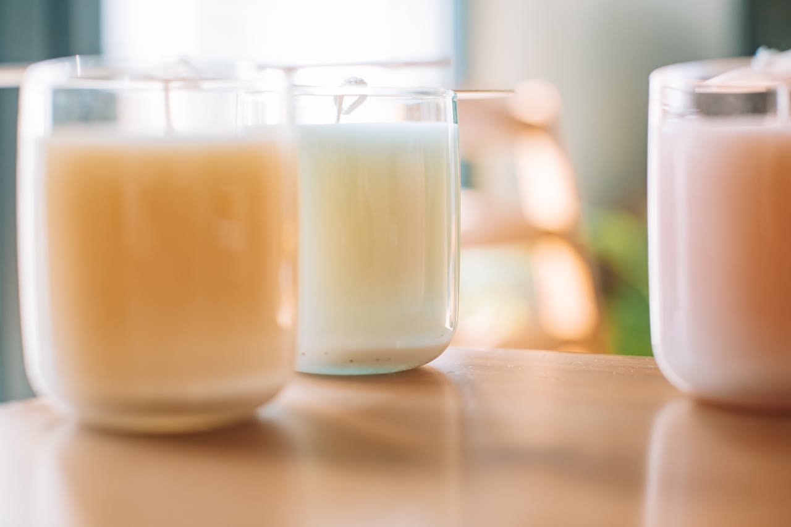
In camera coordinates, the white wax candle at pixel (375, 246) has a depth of 46.2 centimeters.
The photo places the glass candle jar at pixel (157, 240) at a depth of 37.7 centimeters.
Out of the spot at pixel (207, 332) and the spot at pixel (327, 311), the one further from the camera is the spot at pixel (327, 311).
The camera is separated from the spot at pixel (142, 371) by 38.0 centimeters.
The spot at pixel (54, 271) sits 38.7 centimeters from the camera.
